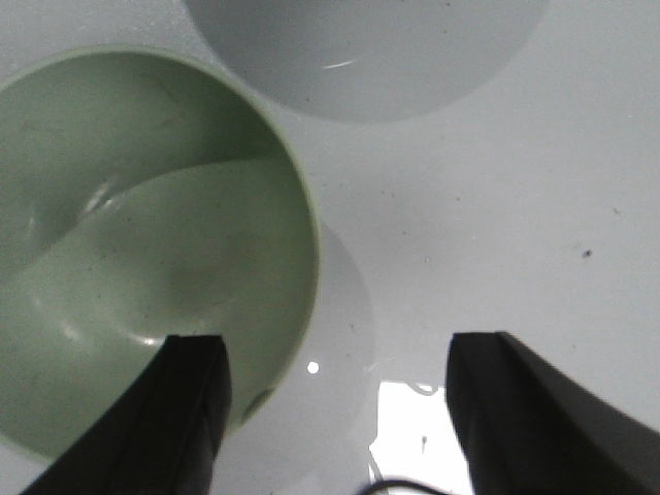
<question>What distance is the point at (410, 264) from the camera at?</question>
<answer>roughly 225 millimetres</answer>
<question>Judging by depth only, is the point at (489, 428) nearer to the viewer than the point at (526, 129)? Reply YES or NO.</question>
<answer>YES</answer>
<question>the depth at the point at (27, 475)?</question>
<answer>roughly 222 millimetres</answer>
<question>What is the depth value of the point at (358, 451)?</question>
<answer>roughly 221 millimetres</answer>
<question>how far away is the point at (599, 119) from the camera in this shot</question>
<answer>roughly 227 millimetres</answer>
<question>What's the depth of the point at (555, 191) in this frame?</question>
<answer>roughly 225 millimetres</answer>
